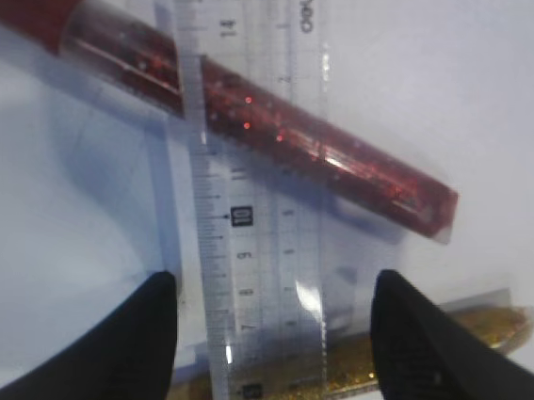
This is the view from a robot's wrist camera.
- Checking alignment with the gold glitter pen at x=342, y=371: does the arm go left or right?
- For the gold glitter pen at x=342, y=371, it's right.
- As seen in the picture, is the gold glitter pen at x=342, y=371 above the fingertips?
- No.
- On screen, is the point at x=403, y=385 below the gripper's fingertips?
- Yes.
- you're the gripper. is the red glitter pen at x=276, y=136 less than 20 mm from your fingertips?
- no
